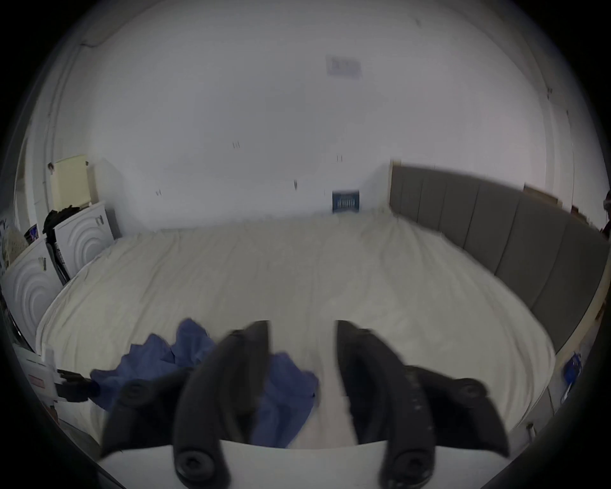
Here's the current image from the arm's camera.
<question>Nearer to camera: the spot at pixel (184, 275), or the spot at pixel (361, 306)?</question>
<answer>The spot at pixel (361, 306)</answer>
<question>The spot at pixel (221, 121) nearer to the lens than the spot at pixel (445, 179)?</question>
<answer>Nope</answer>
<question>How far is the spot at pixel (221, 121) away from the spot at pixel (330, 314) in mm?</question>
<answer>1143 mm</answer>
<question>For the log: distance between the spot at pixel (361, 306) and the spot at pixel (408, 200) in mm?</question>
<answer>690 mm</answer>
